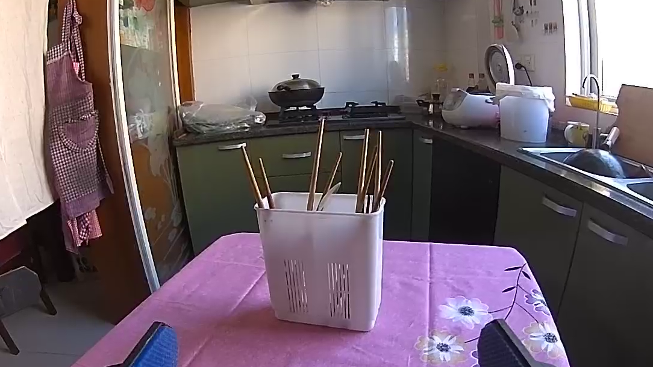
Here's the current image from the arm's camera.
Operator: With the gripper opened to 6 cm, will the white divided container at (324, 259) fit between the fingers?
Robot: No
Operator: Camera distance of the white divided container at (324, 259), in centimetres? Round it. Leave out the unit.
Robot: 42
